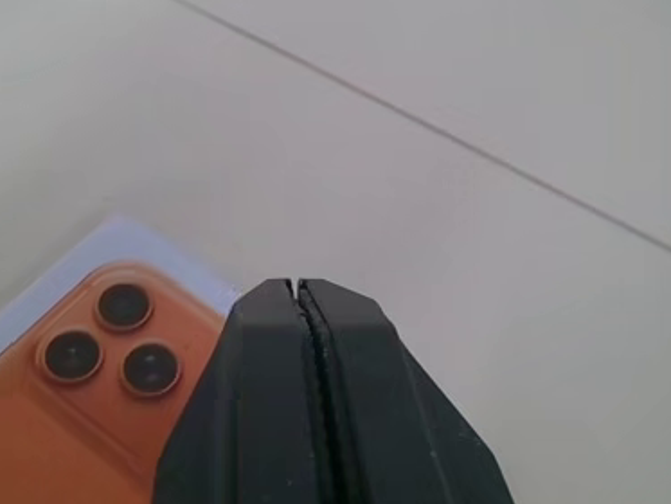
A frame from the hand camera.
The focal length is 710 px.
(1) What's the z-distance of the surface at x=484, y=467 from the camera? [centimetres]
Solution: About 6.6 cm from the camera.
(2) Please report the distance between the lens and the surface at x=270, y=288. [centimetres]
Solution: Around 9.0 cm.
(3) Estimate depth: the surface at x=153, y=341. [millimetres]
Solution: Roughly 188 mm from the viewpoint.
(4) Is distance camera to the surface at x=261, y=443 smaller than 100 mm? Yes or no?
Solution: Yes.
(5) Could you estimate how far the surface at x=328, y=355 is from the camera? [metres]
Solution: It's roughly 0.074 m from the lens.
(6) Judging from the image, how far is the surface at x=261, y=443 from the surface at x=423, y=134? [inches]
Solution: That's roughly 8.7 in.
